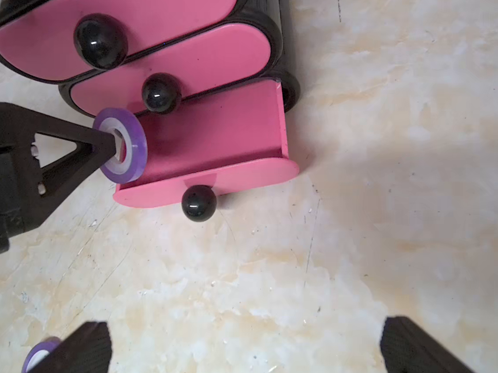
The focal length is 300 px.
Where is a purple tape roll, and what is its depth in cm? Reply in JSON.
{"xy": [116, 121], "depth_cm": 22.7}
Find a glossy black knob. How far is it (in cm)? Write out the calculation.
Position in the image: (99, 33)
Opposite edges: (77, 51), (123, 32)
Apparent size = sqrt((123 - 77)^2 + (51 - 32)^2) = 50 px
Real size ≈ 3.0 cm
Distance = focal length * real size / apparent size = 300 * 3.0 / 50 = 18.0 cm
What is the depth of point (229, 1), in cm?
17.9
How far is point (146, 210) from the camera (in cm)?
33.1
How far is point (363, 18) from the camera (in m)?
0.30
